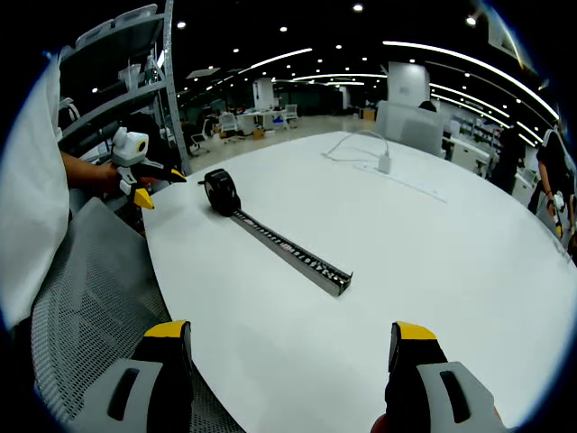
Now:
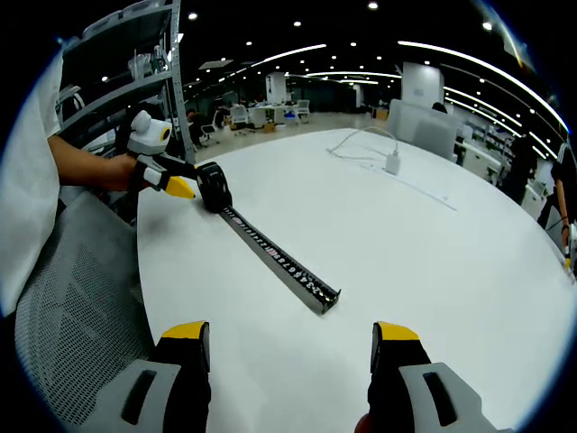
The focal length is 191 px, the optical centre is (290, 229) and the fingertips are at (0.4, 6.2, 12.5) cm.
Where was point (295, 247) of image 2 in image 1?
[306, 242]
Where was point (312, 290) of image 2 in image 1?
[327, 276]
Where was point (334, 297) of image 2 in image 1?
[348, 279]
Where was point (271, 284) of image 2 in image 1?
[287, 275]
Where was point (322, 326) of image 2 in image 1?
[337, 306]
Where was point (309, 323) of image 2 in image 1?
[325, 306]
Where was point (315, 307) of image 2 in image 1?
[331, 290]
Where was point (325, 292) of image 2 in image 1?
[339, 276]
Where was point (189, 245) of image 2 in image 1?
[203, 247]
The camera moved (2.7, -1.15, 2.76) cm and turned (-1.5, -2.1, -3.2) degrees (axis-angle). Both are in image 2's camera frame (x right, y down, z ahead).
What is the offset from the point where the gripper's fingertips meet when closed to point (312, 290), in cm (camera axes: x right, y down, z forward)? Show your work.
In image 1: (327, 276)
Lens distortion: small
Corrected for the turn = (327, 276) rotated by (1.5, 2.1, 3.2) degrees = (332, 273)
Parallax in x = 332 - 312 = 20 px
Pixels from centre = 332 - 290 = 42 px
Depth = (focal length * move right - pixels from centre * move ahead) / parallax = (191 * 2.7 - 42 * 2.76) / 20 = (515.7 - 115.92) / 20 = 399.78 / 20 = 20.0 cm
Right of the camera ~ 2.4 cm
Down from the camera ~ 6.7 cm
From the fingertips = (right, down, depth) - fingertips = (2.4, 6.7, 20.0) - (0.4, 6.2, 12.5) = (2.0, 0.5, 7.5) cm
Between the fingers? no
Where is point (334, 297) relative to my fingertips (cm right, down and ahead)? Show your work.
In image 1: (348, 279)
Lens distortion: small
Corrected for the turn = (348, 279) rotated by (1.5, 2.1, 3.2) degrees = (353, 278)
Parallax in x = 353 - 334 = 19 px
Pixels from centre = 353 - 290 = 63 px
Depth = (focal length * move right - pixels from centre * move ahead) / parallax = (191 * 2.7 - 63 * 2.76) / 19 = (515.7 - 173.88) / 19 = 341.82 / 19 = 18.0 cm
Right of the camera ~ 4.5 cm
Down from the camera ~ 6.8 cm
From the fingertips = (right, down, depth) - fingertips = (4.5, 6.8, 18.0) - (0.4, 6.2, 12.5) = (4.1, 0.6, 5.5) cm
Between the fingers? no
